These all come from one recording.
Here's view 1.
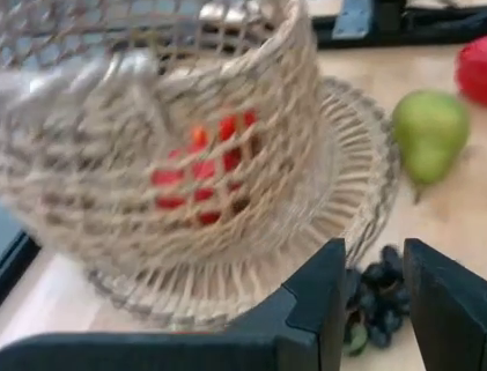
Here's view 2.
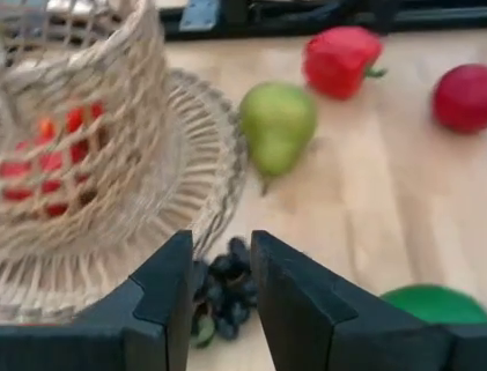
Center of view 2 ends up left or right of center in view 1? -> Right.
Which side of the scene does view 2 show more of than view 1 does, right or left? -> Right.
